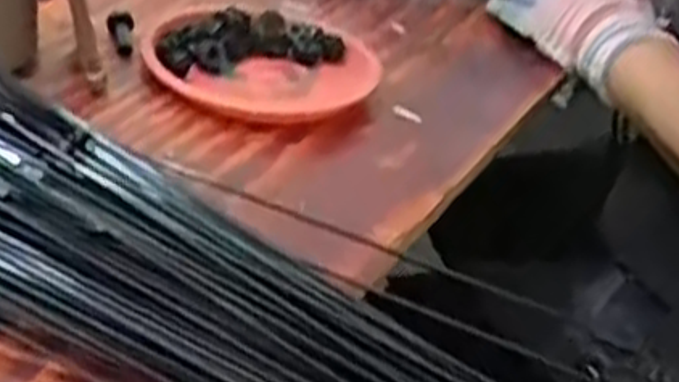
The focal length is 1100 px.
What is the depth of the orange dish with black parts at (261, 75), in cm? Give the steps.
Edge pixels: (143, 39), (371, 93)
Real span ≈ 16.0 cm
Apparent span = √((371 - 143)² + (93 - 39)²) = 234 px
Depth = focal length × real span / apparent span = 1100 × 16.0 / 234 = 75.2 cm
